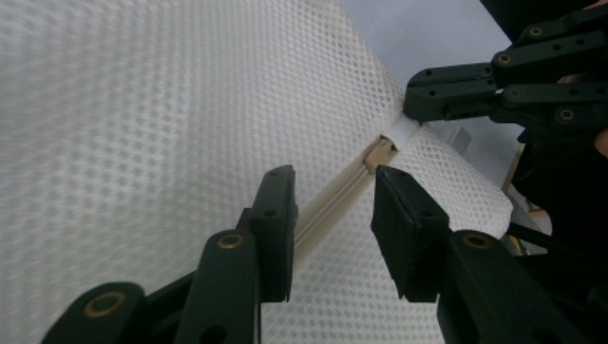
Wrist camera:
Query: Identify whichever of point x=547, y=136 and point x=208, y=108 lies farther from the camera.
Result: point x=547, y=136
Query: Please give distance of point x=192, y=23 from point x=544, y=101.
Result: 17.2 cm
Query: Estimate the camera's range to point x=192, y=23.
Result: 14.5 cm
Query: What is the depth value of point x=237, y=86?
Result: 14.7 cm
